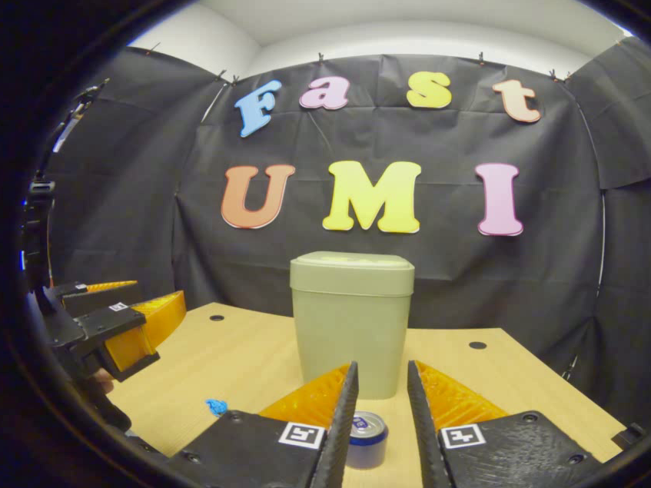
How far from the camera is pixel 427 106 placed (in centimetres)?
80.3

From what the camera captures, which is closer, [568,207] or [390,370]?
[390,370]

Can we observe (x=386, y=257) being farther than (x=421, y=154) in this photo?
No

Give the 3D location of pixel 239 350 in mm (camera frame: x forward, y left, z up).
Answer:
(579, 252, -314)

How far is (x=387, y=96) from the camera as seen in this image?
871 millimetres

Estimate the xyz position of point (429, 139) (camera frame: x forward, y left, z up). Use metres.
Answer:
(0.810, -0.373, 0.471)

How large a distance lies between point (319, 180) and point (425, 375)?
913 millimetres

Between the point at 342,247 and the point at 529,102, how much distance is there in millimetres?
1079

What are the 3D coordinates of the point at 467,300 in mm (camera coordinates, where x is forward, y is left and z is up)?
(728, -487, -223)

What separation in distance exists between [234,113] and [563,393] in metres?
1.713

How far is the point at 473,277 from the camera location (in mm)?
721

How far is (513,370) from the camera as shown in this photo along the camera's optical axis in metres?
0.381

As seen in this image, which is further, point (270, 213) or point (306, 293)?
point (270, 213)

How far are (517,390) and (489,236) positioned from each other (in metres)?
0.581

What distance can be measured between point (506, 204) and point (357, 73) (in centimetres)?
97.9

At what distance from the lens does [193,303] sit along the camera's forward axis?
1.033m

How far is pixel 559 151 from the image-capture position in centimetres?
54.8

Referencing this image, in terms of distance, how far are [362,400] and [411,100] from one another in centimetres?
116.6

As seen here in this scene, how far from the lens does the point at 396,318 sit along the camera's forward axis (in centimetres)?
35.6

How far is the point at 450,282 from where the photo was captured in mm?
753

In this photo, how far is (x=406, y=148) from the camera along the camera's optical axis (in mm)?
842

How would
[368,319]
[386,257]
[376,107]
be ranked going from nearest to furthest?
[368,319] → [386,257] → [376,107]

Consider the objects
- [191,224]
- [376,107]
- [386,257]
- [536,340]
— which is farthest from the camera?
[191,224]
